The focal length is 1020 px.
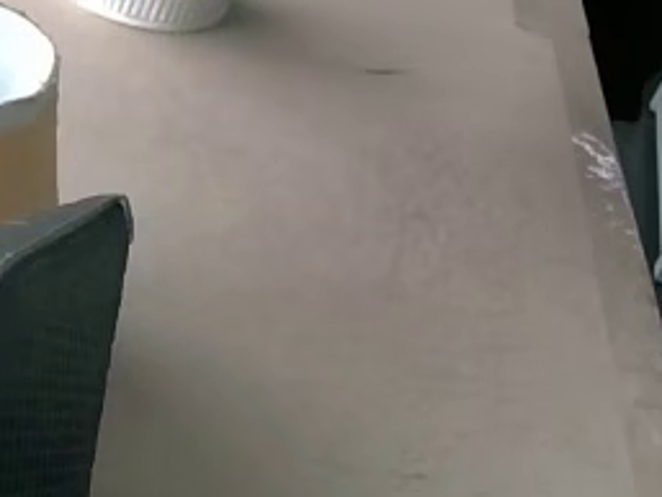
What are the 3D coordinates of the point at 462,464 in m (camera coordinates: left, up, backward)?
(-0.035, -0.056, -0.271)

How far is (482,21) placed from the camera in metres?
0.496

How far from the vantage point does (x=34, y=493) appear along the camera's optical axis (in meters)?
0.078

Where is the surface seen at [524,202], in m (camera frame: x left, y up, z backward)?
(-0.072, 0.018, -0.376)

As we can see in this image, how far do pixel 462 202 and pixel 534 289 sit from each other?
0.047 m

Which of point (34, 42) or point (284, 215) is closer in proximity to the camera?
point (34, 42)

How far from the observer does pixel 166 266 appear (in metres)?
0.301

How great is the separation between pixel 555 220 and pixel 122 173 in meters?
0.156

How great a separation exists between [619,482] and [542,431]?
0.025 metres

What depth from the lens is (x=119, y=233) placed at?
99 mm

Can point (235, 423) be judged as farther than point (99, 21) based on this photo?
No

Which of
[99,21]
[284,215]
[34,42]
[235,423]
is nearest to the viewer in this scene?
[34,42]

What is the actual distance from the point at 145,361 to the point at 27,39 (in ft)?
0.294

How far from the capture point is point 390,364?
294mm

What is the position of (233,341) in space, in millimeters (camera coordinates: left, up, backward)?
(26, -25, -284)

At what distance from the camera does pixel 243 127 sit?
369mm

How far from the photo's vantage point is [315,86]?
406mm

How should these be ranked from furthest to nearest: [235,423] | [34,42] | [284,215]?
1. [284,215]
2. [235,423]
3. [34,42]

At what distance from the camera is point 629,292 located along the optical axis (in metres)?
0.348

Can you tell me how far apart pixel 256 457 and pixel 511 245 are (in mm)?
137

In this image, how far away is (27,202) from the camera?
228 millimetres

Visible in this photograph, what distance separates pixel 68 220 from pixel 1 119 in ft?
0.426
